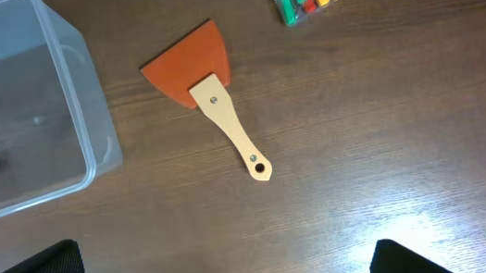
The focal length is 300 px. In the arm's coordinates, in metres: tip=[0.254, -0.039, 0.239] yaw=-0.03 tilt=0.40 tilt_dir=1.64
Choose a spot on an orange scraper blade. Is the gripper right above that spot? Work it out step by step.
Orange scraper blade: at (197, 58)
Spot straight below the gripper: (232, 169)
Gap right in the picture ≈ -0.040 m
Gap up in the picture ≈ 0.124 m
Picture right, in the arm's axes = (cos(yaw), sin(yaw)) = (cos(-0.03), sin(-0.03)) = (1.000, -0.030)
Picture up, in the arm's axes = (-sin(yaw), cos(yaw)) = (0.030, 1.000)
Move = gap right × picture right + gap up × picture up = -0.040 × (1.000, -0.030) + 0.124 × (0.030, 1.000) = (-0.036, 0.125) m
Target = tip + move = (0.254, -0.039) + (-0.036, 0.125) = (0.218, 0.086) m
Distance to move = √((-0.036)² + 0.125²) = 0.130 m
Lined up (within 0.02 m)? 0.130 ≥ 0.02, so no
